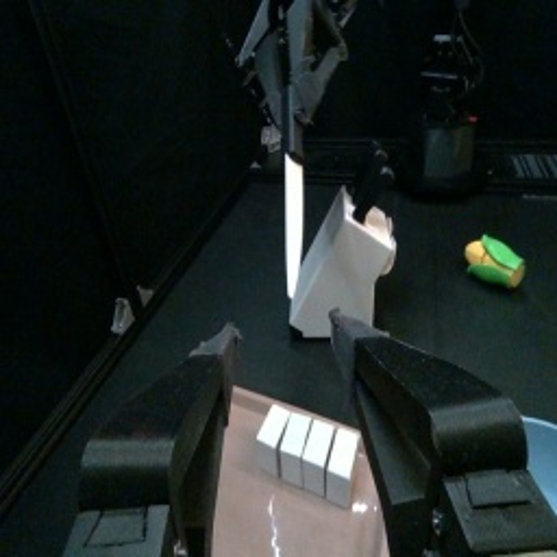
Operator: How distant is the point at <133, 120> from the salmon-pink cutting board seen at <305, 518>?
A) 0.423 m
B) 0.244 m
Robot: A
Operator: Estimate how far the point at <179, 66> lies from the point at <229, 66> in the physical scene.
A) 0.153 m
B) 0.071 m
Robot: A
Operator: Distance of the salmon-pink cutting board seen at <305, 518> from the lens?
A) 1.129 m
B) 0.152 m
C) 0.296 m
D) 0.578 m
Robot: C
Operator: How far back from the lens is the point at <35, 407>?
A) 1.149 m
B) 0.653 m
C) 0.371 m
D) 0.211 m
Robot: C
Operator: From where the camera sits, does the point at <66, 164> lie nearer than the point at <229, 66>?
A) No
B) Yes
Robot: B
